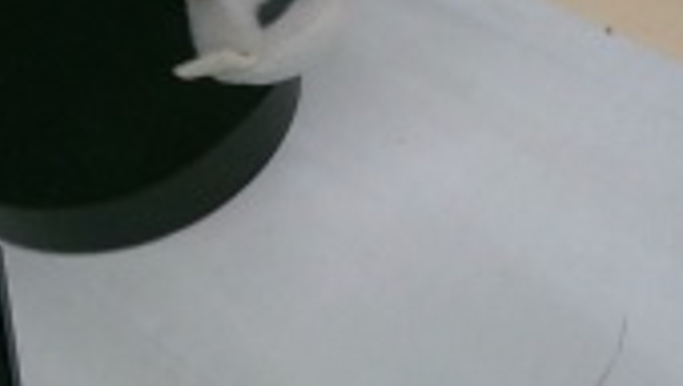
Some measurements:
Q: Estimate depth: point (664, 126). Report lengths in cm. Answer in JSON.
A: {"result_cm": 32.0}
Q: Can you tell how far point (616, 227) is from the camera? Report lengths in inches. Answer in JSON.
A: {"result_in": 11.7}
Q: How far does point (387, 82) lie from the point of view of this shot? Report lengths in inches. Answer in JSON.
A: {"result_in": 13.5}
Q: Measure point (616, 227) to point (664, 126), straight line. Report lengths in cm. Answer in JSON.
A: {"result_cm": 4.9}
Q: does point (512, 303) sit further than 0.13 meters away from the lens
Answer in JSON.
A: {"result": true}
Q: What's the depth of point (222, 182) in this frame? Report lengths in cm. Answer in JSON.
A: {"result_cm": 30.4}
